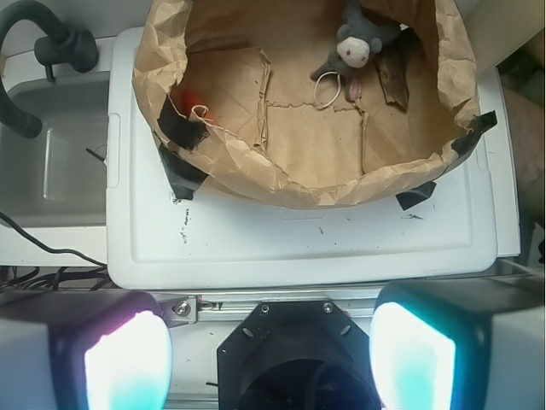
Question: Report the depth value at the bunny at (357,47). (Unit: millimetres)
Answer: About 255 millimetres.

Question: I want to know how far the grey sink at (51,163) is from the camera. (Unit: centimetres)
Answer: 33.2 centimetres.

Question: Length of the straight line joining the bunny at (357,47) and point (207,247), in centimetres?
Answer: It comes to 24.3 centimetres.

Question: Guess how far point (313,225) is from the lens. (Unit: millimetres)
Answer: 292 millimetres, roughly.

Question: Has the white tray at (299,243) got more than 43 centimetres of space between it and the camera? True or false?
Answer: false

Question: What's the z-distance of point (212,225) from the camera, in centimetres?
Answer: Estimated at 29.5 centimetres.

